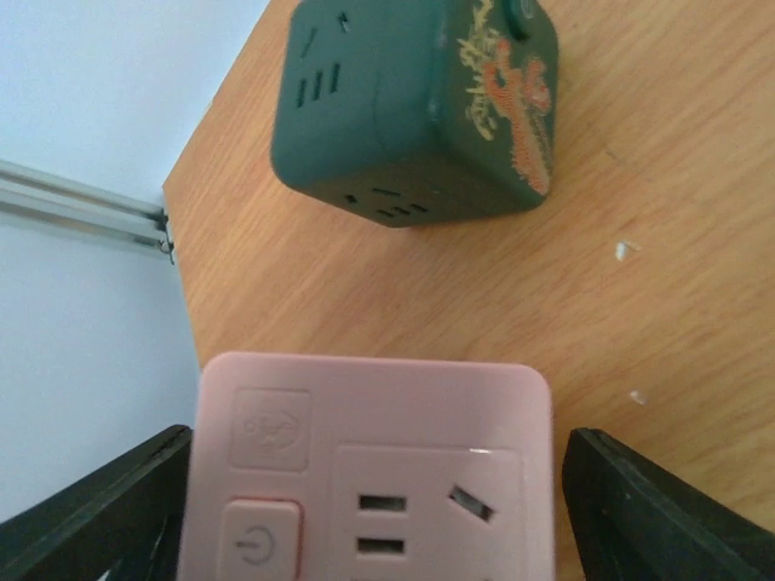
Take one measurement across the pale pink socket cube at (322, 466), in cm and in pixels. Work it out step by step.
Real span ≈ 5.4 cm
Endpoints: (190, 466), (552, 466)
Span in the image = 552 - 190 = 362 px
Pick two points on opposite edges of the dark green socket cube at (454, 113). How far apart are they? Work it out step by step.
Real span ≈ 7.5 cm
Endpoints: (275, 113), (555, 113)
Span in the image = 555 - 275 = 280 px
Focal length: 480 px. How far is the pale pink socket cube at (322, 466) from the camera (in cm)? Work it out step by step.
Depth = focal length · real span / span in the image = 480 · 5.4 / 362 = 7.2 cm
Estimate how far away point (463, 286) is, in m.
0.145
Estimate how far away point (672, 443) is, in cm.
10.1
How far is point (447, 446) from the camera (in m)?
0.069
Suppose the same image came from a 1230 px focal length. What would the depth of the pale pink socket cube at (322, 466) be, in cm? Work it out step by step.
Depth = focal length · real span / span in the image = 1230 · 5.4 / 362 = 18.3 cm
